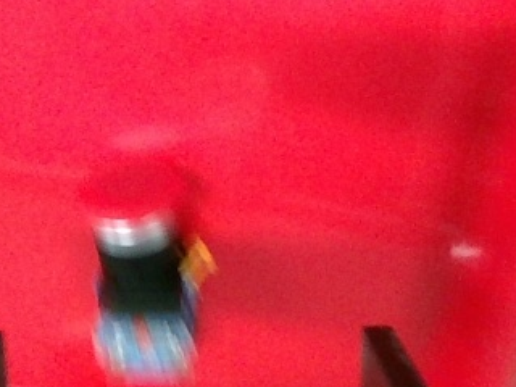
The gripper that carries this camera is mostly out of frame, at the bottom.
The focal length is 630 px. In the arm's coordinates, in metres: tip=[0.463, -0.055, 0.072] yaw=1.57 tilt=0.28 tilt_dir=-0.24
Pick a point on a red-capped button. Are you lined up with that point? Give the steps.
Red-capped button: pixel (144, 281)
Spot straight below the gripper: (211, 229)
Error right in the image ≈ -0.022 m
Error up in the image ≈ -0.008 m
Image right, in the arm's axes = (cos(yaw), sin(yaw)) = (cos(1.57), sin(1.57)) = (0.001, 1.000)
Image up, in the arm's axes = (-sin(yaw), cos(yaw)) = (-1.000, 0.001)
Move = error right × image right + error up × image up = -0.022 × (0.001, 1.000) + (-0.008) × (-1.000, 0.001) = (0.008, -0.022) m
Target = tip + move = (0.463, -0.055) + (0.008, -0.022) = (0.471, -0.077) m
Distance to move = √(0.008² + (-0.022)²) = 0.023 m
Lined up (within 0.02 m)? 0.023 ≥ 0.02, so no
